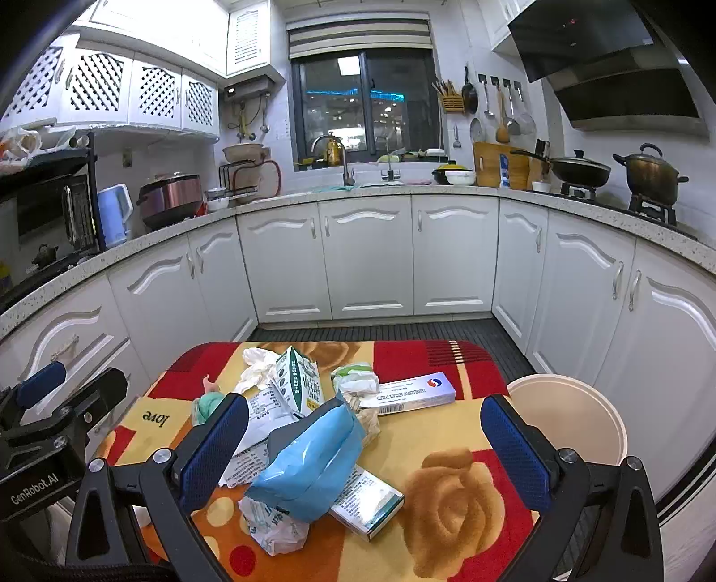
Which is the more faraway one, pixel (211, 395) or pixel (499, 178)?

pixel (499, 178)

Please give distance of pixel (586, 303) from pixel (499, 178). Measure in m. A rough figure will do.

0.94

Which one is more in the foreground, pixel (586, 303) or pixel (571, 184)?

pixel (586, 303)

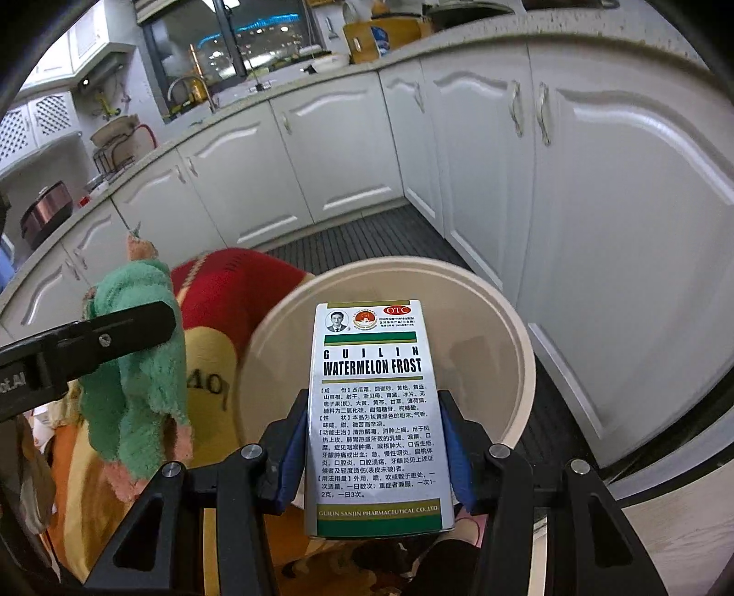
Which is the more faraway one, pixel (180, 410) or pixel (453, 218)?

pixel (453, 218)

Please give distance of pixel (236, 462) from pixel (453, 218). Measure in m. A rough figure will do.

0.94

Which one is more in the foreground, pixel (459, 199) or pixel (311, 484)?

pixel (311, 484)

